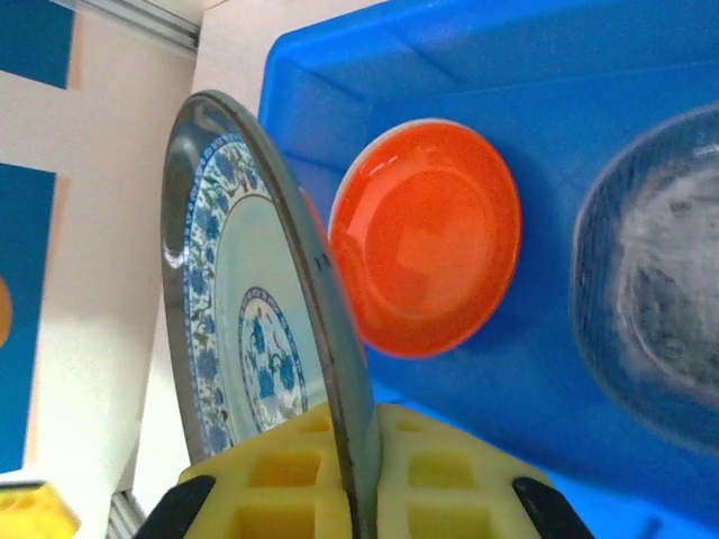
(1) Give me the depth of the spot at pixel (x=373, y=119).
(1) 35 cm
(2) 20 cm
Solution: 1
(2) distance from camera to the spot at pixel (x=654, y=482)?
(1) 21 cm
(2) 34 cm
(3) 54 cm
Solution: 1
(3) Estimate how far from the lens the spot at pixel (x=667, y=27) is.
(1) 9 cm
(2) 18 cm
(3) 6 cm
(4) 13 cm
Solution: 2
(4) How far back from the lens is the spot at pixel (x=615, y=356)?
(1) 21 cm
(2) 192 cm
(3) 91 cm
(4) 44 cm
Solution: 1
